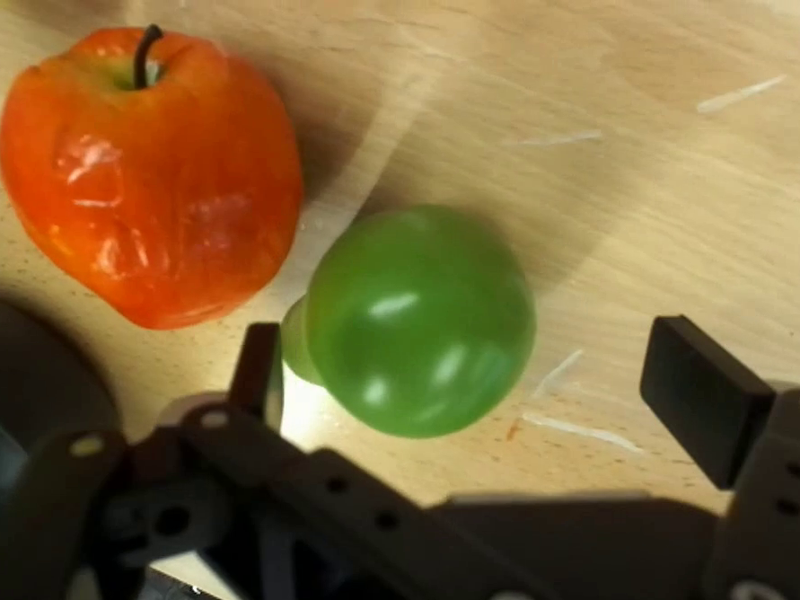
Width of the green pear-shaped toy at pixel column 408, row 326 please. -> 62mm.
distance from camera to the green pear-shaped toy at pixel column 408, row 326? -> 162mm.
